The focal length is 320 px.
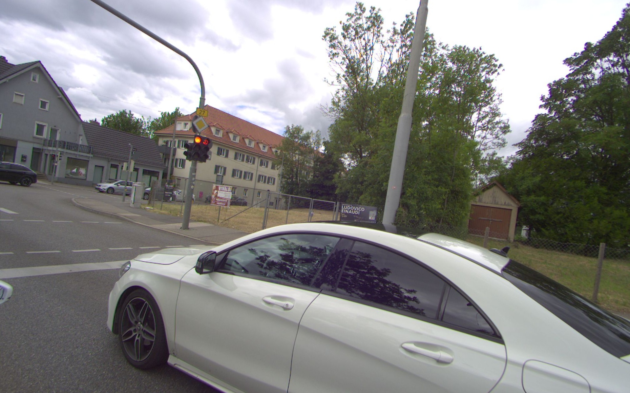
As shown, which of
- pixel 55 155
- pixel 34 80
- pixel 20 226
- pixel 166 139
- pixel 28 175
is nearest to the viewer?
pixel 20 226

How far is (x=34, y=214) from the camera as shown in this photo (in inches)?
420

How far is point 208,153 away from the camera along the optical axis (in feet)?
38.7

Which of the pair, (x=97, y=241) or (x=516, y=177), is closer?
(x=97, y=241)

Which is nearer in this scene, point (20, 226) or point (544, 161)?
point (20, 226)

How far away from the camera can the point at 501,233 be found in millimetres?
21465

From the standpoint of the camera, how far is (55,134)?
37022mm

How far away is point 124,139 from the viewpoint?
4173cm

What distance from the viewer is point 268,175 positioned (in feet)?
208

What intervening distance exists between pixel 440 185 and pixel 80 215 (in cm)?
1330

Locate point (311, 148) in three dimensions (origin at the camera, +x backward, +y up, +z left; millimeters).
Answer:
(-44879, 7552, 629)

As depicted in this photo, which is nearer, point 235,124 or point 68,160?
point 68,160

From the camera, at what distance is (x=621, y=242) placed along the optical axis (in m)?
18.6

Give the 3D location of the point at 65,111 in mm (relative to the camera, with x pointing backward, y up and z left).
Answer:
(-37312, 10474, 28936)

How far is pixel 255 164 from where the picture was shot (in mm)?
59779

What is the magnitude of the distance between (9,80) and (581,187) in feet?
165

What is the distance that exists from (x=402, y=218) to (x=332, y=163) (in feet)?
125

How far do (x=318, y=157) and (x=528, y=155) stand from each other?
27.8 metres

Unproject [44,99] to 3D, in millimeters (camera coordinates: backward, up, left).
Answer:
(-35508, 11205, 29880)

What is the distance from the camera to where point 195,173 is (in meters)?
48.6

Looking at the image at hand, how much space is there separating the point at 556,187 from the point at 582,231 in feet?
9.26

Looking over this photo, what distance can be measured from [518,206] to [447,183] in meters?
12.5

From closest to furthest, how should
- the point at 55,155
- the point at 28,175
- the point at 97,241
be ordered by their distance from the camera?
the point at 97,241 < the point at 28,175 < the point at 55,155
